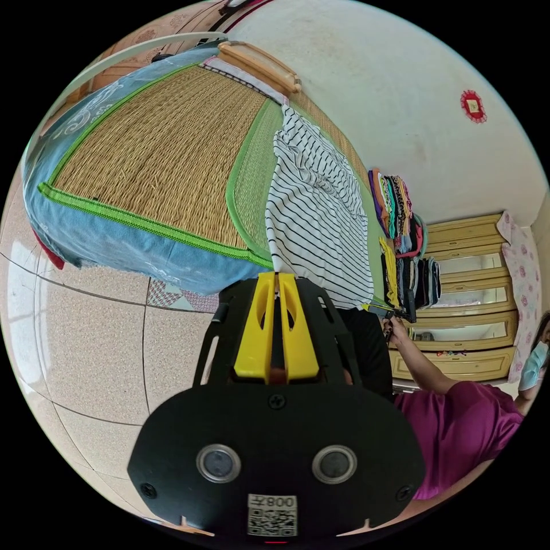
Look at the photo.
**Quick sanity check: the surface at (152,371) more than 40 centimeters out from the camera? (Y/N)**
Y

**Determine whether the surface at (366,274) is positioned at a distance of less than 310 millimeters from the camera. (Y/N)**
N

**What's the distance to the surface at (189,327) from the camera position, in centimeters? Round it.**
about 75 centimeters

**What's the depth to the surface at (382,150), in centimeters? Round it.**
about 88 centimeters

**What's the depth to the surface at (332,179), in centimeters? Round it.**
about 53 centimeters

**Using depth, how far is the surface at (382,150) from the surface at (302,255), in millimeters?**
about 1375 millimeters

